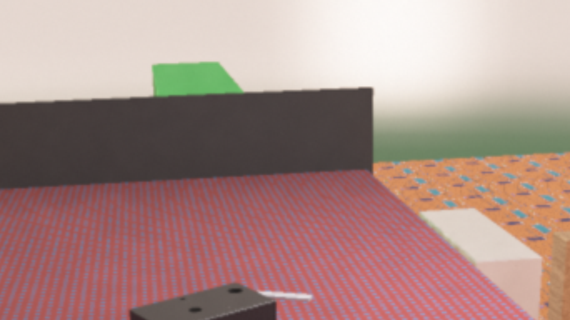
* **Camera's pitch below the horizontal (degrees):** 12
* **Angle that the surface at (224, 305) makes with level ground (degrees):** 2
